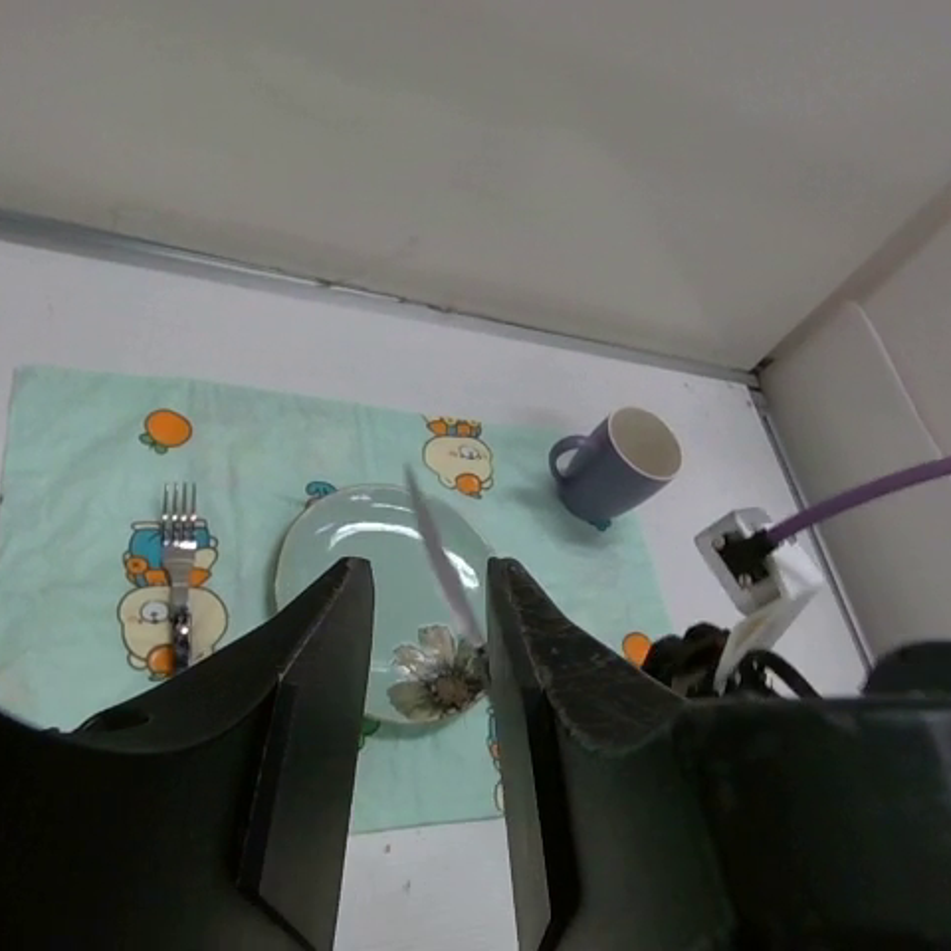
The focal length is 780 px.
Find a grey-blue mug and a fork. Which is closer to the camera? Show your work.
Grey-blue mug: at (629, 460), depth ≈ 72.7 cm
Fork: at (179, 516), depth ≈ 56.9 cm
Depths: 56.9 < 72.7
Closer: fork
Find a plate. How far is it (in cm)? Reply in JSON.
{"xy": [367, 524], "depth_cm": 63.7}
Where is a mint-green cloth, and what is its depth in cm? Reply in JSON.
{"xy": [100, 440], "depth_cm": 57.4}
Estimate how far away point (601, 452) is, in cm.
68.2
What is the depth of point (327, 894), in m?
0.104
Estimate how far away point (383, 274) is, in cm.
78.6
